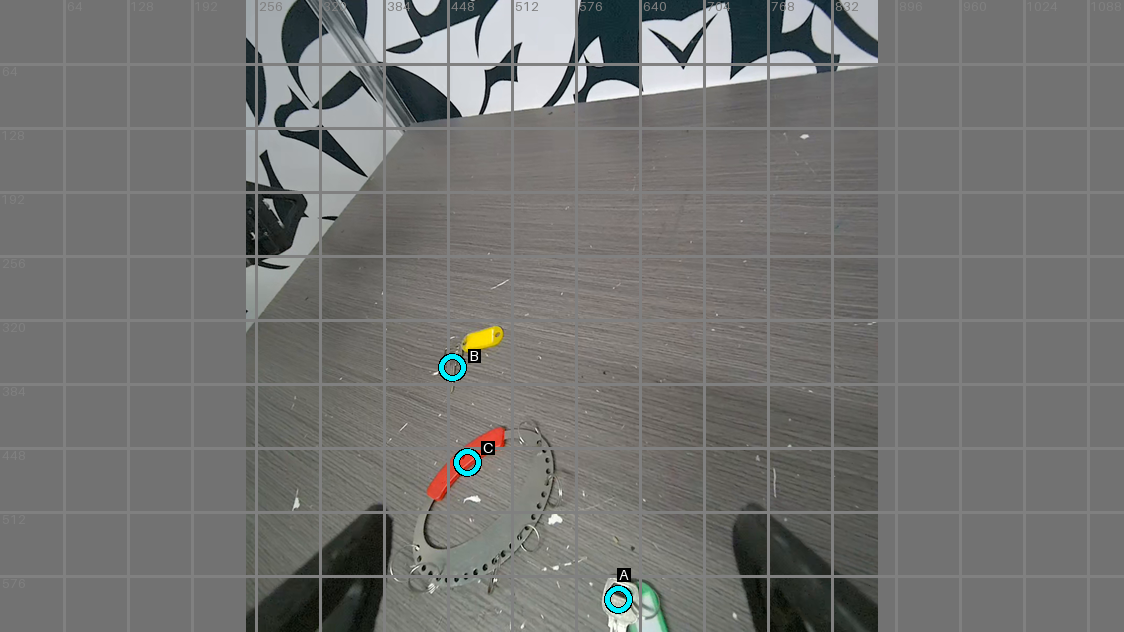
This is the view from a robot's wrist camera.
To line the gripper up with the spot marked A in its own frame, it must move 6.5 in down.
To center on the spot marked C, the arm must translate left.
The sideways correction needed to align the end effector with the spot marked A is 1.4 in right.
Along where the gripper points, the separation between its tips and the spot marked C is 6.5 in.
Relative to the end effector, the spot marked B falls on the left.
